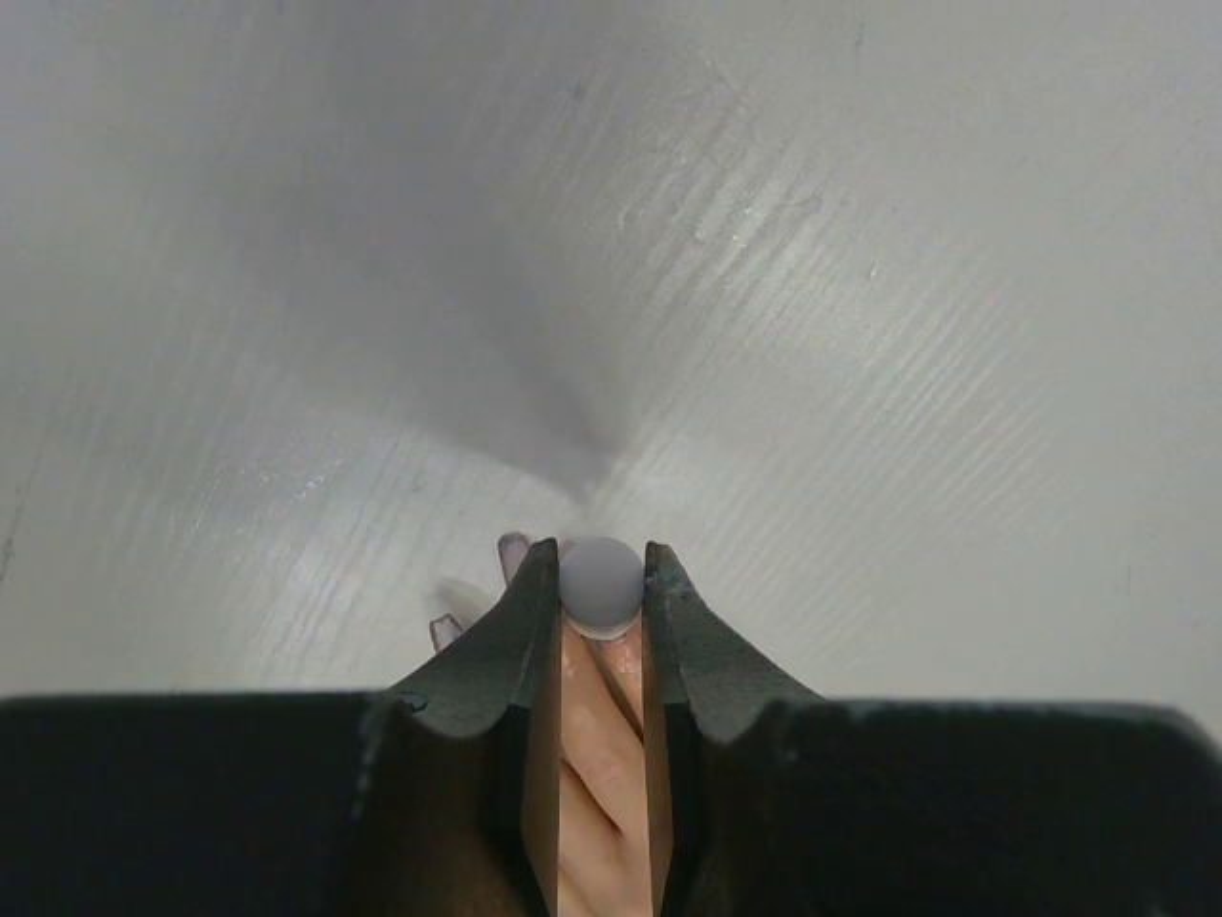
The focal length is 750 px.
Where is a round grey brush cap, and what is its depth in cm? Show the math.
Location: (600, 568)
Opposite edges: (601, 537), (601, 639)
Size in pixels = 639 − 537 = 102 px
True size ≈ 1.8 cm
Distance = focal length × true size ÷ size in pixels = 750 × 1.8 ÷ 102 = 13.2 cm
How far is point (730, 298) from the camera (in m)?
0.147
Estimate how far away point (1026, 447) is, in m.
0.176
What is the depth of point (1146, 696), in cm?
23.6
